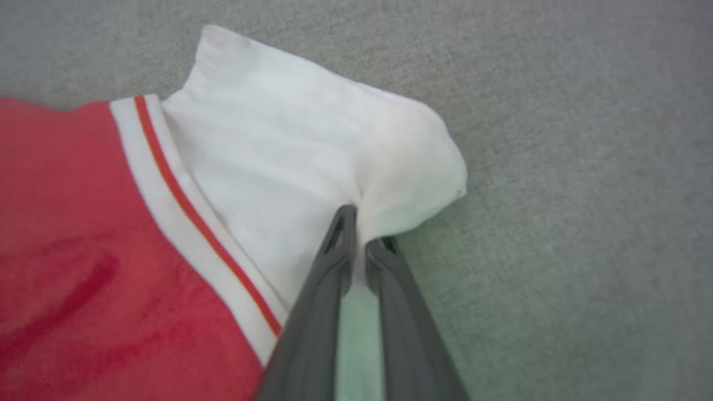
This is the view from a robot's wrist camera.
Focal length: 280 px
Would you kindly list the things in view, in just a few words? Red and white fabric, dark gripper jaws, grey surface
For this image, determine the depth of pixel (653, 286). 0.101 m
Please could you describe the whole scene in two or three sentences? Two dark gripper jaws reach in from the bottom of the view and pinch a fold of white fabric. The white fabric adjoins a red section on the left, with a white band and a red stripe running along the border. It all lies on a plain grey textured surface, with a faint greenish tint near the bottom.
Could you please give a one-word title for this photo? Grasping
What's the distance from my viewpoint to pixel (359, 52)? 0.117 m
